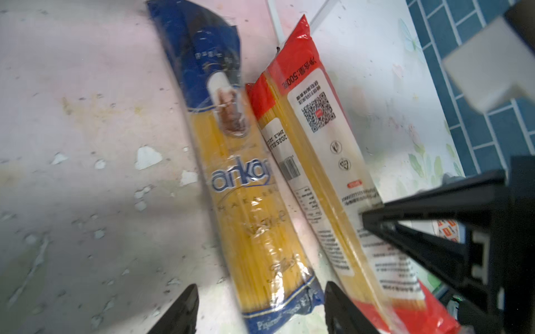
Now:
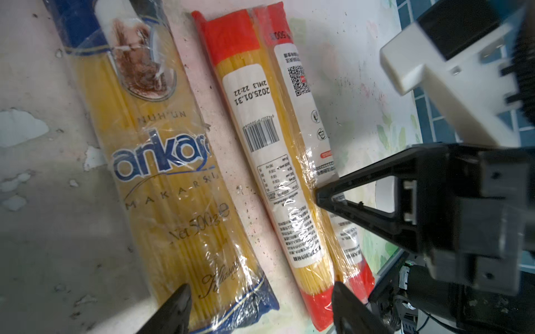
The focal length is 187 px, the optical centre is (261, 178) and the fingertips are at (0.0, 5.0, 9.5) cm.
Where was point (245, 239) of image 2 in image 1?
[297, 240]
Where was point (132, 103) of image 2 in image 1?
[226, 139]
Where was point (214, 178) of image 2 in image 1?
[275, 191]
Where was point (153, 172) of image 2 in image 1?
[237, 185]
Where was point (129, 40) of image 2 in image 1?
[225, 100]
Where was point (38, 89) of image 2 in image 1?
[159, 133]
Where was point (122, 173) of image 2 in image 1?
[217, 186]
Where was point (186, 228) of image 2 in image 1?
[259, 226]
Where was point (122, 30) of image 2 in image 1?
[221, 94]
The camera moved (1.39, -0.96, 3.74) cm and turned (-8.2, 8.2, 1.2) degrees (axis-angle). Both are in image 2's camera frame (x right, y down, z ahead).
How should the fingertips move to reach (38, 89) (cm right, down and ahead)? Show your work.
Same point in image 1: (159, 133)
Lens distortion: small
Corrected for the turn = (159, 133) rotated by (8.2, -8.2, -1.2) degrees = (113, 100)
Shift in x = 113 - 38 = 75 px
Pixels from centre = 113 - 261 = -148 px
Depth = (focal length * move right - pixels from centre * move ahead) / shift = (187 * 1.39 - (-148) * 3.74) / 75 = (259.93 - (-553.52)) / 75 = 813.45 / 75 = 10.8 cm
Right of the camera ~ -12.9 cm
Down from the camera ~ -4.9 cm
Offset = (right, down, depth) - fingertips = (-12.9, -4.9, 10.8) - (0.0, 5.0, 9.5) = (-12.9, -9.9, 1.3) cm
Would closing now pinch that exact spot? no
